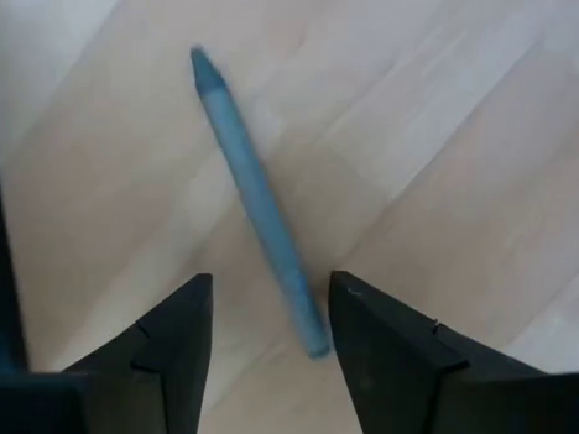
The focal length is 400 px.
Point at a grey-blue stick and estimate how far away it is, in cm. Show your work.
Position in the image: (219, 104)
Edges: (195, 47), (323, 355)
Size in the image = sqrt((323 - 195)**2 + (355 - 47)**2) = 334 px
Real size ~ 9.2 cm
Distance from the camera = focal length * real size / size in the image = 400 * 9.2 / 334 = 11.0 cm
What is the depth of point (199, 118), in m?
0.110
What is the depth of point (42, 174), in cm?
11.7
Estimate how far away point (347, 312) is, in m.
0.087
